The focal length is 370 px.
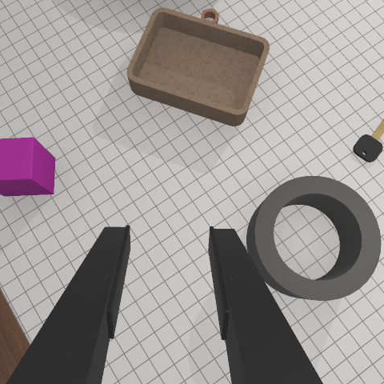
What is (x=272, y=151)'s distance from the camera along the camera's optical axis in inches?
15.60

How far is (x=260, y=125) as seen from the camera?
403 mm

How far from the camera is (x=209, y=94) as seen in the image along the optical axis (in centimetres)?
40.8

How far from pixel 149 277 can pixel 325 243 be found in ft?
0.579

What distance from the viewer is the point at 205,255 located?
0.369 metres

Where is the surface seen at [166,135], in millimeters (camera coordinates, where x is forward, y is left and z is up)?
(399, 27, 61)

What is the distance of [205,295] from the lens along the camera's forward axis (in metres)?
0.360

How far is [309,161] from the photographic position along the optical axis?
394mm

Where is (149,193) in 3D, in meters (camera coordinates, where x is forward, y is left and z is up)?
(0.383, 0.044, -0.001)

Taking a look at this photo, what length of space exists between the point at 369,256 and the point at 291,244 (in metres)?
0.072

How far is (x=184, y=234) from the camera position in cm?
37.4

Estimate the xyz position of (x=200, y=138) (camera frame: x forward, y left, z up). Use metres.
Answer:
(0.399, -0.009, 0.057)

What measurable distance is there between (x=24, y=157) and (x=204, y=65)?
0.216 meters

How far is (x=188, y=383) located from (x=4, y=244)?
0.224m

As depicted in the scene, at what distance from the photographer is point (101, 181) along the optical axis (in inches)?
15.19

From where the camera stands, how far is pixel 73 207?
1.243ft
